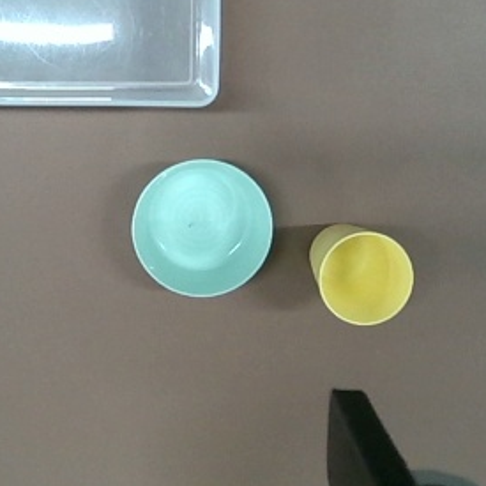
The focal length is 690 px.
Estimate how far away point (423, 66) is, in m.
0.605
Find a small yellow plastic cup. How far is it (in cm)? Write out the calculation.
Pixel: (363, 276)
Edge pixels: (313, 275), (414, 275)
Apparent size = 414 − 313 = 101 px
Actual size ≈ 8.1 cm
Distance from the camera = focal length × actual size / apparent size = 690 × 8.1 / 101 = 55.3 cm
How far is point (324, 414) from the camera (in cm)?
64.7
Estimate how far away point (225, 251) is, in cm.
62.1
